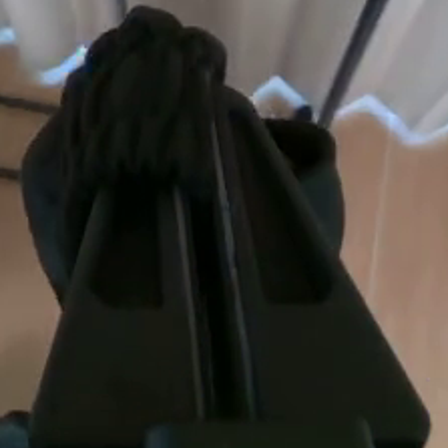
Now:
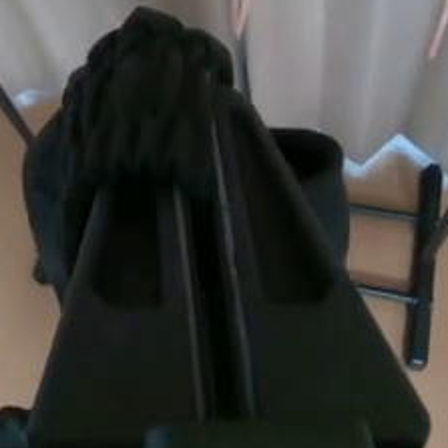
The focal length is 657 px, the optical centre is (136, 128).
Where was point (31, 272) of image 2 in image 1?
out of view
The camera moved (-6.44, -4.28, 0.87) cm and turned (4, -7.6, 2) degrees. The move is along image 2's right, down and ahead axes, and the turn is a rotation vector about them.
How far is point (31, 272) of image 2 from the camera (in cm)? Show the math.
Same point in image 1: out of view, so can't triangulate
Estimated depth ≈ 145.6 cm
